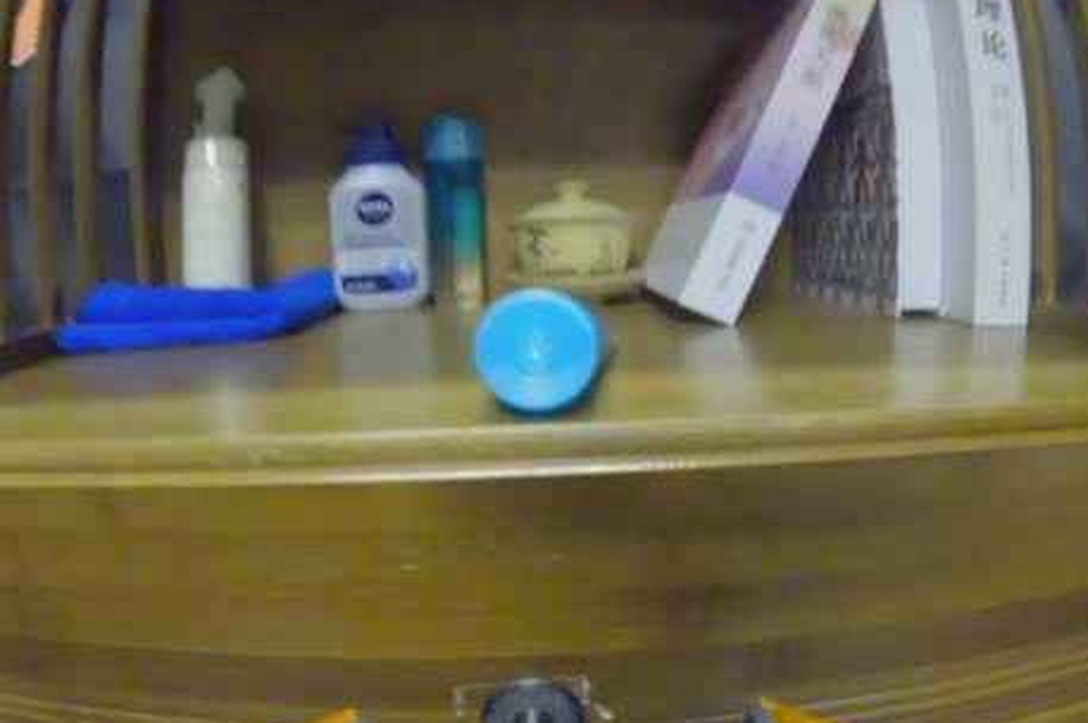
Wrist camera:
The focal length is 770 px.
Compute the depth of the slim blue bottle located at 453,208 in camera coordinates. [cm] Approximately 47.2 centimeters.
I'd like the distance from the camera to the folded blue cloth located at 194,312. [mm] Depth: 361 millimeters.
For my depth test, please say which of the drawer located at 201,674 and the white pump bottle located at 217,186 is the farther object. The farther one is the white pump bottle.
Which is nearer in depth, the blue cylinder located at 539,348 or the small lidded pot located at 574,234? The blue cylinder, by the look of it.
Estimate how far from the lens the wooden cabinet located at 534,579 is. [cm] Maybe 18.2 centimeters.
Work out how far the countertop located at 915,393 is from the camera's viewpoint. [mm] 206 millimeters, roughly.
